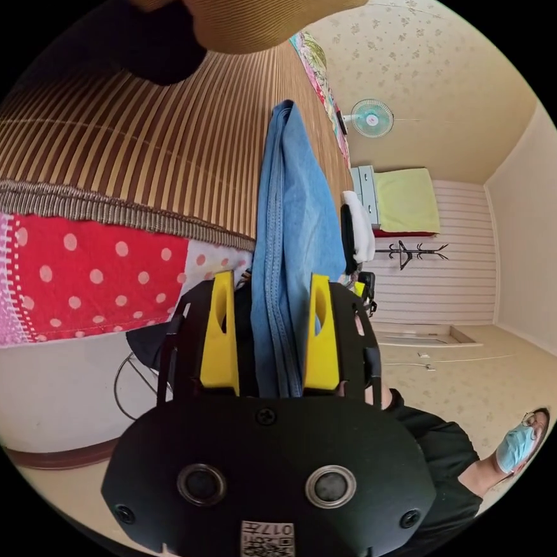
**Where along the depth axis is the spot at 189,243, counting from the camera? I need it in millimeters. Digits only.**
124

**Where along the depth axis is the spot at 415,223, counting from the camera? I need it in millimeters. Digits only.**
1933

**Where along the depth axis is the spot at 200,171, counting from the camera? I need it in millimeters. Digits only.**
117

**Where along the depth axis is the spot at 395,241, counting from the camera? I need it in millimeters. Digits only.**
2292

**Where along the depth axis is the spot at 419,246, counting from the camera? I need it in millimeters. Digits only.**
2110

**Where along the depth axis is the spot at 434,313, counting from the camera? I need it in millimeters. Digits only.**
2139

